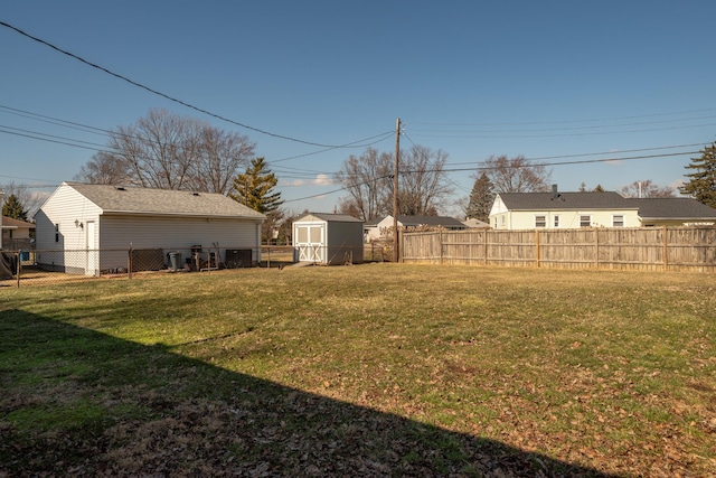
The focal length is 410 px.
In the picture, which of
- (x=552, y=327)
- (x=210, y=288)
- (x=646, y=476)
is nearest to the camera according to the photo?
(x=646, y=476)

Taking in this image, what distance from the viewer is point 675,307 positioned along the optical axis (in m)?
8.30

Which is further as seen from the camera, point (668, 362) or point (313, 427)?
point (668, 362)

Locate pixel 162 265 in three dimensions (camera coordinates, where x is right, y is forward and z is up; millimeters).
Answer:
(-8957, 18906, -1232)

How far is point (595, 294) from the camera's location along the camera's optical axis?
10227 millimetres

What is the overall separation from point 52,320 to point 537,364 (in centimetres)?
829

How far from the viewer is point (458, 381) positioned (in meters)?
4.46

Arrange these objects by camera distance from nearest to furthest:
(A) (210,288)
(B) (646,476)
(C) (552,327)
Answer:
(B) (646,476)
(C) (552,327)
(A) (210,288)

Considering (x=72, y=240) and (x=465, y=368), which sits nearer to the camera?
(x=465, y=368)

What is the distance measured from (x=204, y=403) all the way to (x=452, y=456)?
7.70 ft

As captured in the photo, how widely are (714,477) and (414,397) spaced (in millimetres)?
2224

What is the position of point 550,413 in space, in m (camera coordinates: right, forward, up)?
(1.72, 3.66, -1.55)

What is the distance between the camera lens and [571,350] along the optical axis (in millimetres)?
5484

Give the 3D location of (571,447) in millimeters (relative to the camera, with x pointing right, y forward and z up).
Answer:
(1607, 3107, -1569)

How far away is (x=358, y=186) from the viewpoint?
6406 centimetres

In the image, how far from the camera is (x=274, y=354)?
551 centimetres

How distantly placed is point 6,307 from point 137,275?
24.5 feet

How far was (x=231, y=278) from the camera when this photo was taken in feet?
51.4

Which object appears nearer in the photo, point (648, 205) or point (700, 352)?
point (700, 352)

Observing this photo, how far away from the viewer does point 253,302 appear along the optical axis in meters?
9.57

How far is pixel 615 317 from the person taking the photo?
7.45 metres

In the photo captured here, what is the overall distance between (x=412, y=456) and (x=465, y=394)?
1.31 m

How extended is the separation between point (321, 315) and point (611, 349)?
4.84 metres
